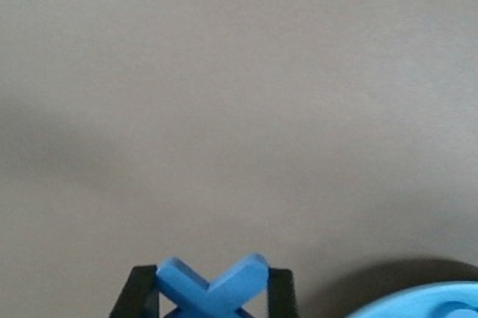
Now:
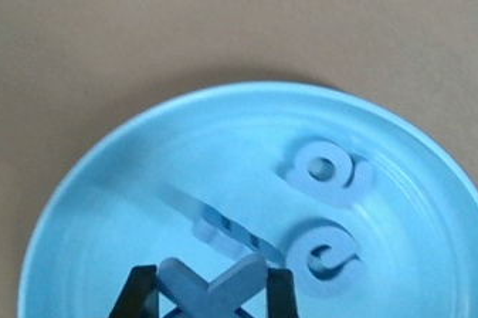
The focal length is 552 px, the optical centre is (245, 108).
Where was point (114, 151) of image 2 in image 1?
out of view
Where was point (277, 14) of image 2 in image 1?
[405, 220]
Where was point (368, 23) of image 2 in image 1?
[473, 210]
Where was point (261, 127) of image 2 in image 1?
[411, 306]
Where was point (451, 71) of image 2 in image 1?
out of view
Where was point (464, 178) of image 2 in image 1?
out of view
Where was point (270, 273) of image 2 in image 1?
on the gripper
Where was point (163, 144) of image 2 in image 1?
out of view
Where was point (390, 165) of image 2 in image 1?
out of view
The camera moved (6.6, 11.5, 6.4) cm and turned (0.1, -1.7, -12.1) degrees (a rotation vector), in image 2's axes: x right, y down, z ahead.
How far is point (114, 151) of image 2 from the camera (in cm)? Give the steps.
Same point in image 1: out of view, so can't triangulate
Depth by eye ≈ 21.0 cm
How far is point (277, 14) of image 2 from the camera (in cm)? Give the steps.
Same point in image 1: (405, 220)
Lens distortion: small
Without the rotation = (405, 220) rotated by (-0.1, 1.7, 12.1) degrees = (395, 255)
Disparity in y = 255 - 14 = 241 px
Pixels from centre = 255 - 108 = 147 px
Depth = (focal length * move down - pixels from centre * move ahead) / disparity = (552 * 11.5 - 147 * 6.4) / 241 = (6348 - 940.8) / 241 = 5407.2 / 241 = 22.4 cm
